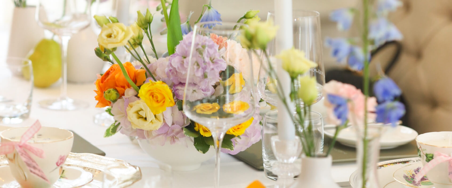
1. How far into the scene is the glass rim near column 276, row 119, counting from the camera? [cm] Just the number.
89.8
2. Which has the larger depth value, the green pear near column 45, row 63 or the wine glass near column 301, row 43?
green pear
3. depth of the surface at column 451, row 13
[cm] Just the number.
142.2
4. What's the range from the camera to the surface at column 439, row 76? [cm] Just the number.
143.2
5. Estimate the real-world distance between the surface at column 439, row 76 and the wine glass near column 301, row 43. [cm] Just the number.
65.0
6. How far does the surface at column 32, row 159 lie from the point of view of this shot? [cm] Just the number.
80.6
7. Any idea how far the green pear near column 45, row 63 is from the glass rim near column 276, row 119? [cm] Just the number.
79.3
